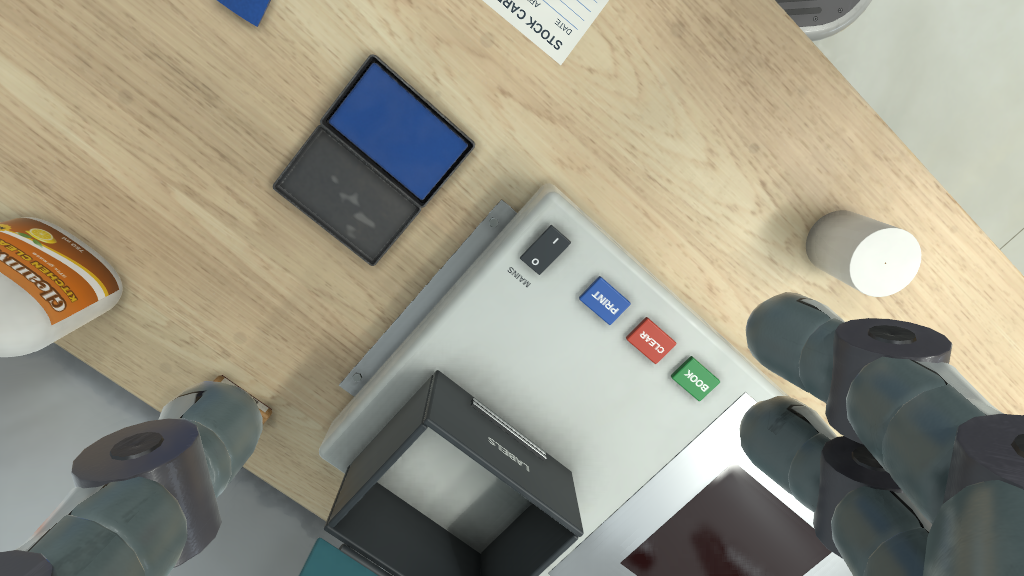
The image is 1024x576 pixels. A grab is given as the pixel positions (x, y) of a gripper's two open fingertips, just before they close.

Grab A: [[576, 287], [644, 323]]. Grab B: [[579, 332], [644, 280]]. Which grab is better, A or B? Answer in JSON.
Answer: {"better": "B", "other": "blocked"}

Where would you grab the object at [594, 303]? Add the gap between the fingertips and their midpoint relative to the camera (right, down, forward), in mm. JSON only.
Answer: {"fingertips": [[581, 317], [620, 276]], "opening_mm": 48, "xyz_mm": [74, 7, 511]}

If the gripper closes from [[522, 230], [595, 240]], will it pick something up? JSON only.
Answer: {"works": false, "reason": "slips"}

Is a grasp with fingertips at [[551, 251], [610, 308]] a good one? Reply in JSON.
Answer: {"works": false, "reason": "finger_hits_object"}

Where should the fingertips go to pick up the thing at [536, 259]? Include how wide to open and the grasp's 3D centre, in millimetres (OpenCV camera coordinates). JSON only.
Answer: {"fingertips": [[518, 215], [584, 270]], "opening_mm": 71, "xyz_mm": [32, -36, 496]}

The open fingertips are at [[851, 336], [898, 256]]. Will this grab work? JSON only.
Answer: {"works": false, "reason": "finger_hits_object"}

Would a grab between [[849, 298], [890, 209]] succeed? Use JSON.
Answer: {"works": true}

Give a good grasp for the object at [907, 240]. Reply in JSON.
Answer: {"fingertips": [[838, 293], [889, 210]]}

